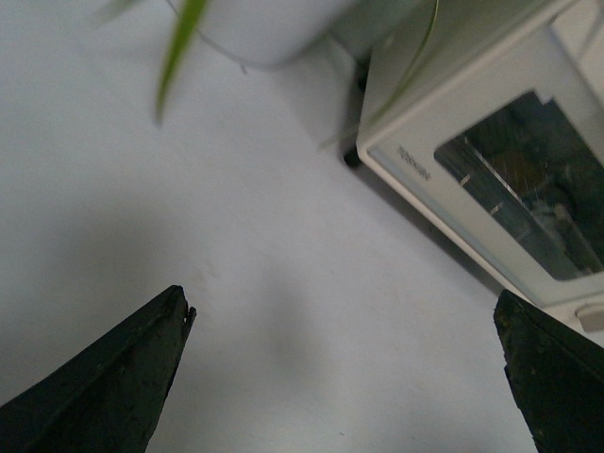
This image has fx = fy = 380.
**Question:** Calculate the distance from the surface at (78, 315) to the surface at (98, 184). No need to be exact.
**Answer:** I'd say 0.07 metres.

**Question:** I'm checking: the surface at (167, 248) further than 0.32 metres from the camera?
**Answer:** No

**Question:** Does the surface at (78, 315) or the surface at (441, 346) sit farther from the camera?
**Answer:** I think the surface at (441, 346).

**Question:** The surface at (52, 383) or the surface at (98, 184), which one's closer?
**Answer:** The surface at (52, 383) is the nearer one.

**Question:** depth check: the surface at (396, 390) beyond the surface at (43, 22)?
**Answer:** Yes

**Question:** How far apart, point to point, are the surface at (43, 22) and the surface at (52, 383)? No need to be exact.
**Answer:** Best guess: 0.22 metres.

